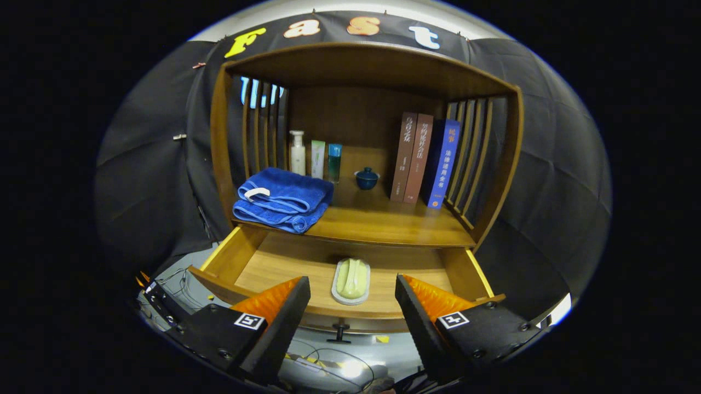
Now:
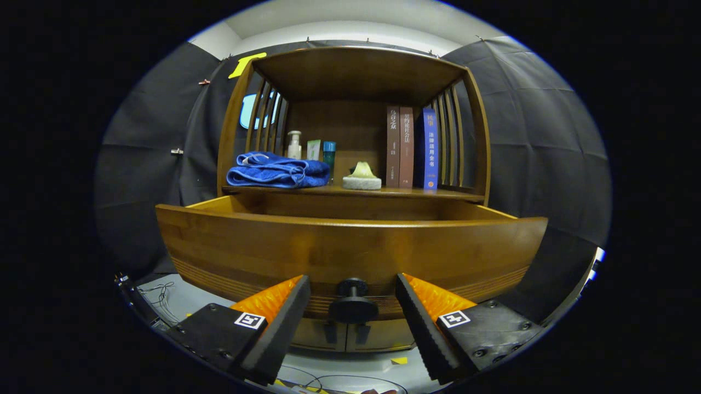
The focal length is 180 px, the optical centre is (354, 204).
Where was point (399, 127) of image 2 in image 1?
[413, 140]
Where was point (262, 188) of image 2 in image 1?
[267, 227]
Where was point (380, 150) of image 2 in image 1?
[391, 149]
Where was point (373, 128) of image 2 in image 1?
[386, 123]
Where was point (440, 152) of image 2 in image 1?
[454, 167]
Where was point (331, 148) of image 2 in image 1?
[336, 152]
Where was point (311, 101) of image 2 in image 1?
[316, 87]
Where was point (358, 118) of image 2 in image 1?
[370, 110]
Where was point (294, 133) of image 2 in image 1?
[297, 134]
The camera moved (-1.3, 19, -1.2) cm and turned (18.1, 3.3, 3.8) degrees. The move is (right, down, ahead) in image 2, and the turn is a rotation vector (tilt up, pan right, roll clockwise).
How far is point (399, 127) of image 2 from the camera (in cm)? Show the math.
Match in image 1: (413, 140)
Lens distortion: too large to triangulate
Depth ≈ 44.5 cm
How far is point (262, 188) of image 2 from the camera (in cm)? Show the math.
Match in image 1: (267, 227)
Lens distortion: too large to triangulate
Depth ≈ 28.6 cm
